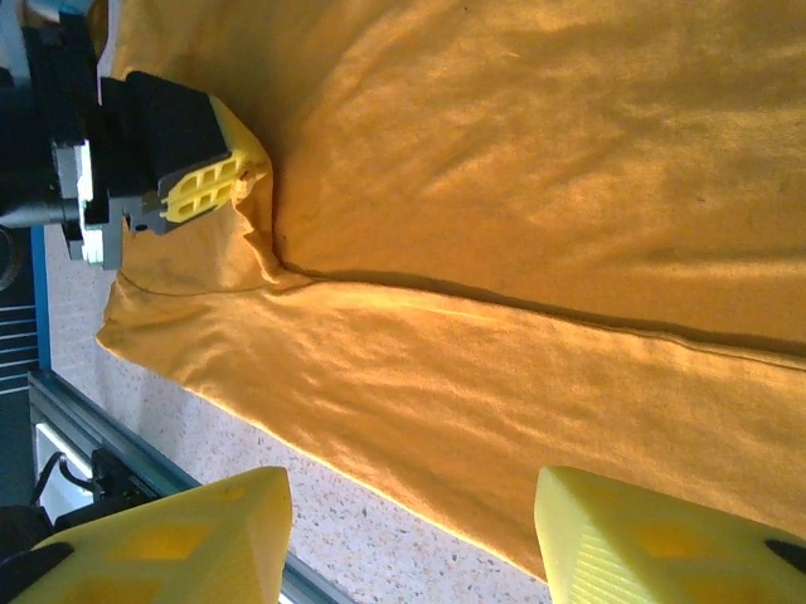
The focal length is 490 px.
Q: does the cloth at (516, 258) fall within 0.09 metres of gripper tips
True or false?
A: False.
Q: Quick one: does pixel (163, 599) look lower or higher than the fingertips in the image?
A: Lower.
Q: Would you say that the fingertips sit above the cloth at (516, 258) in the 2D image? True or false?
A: False.
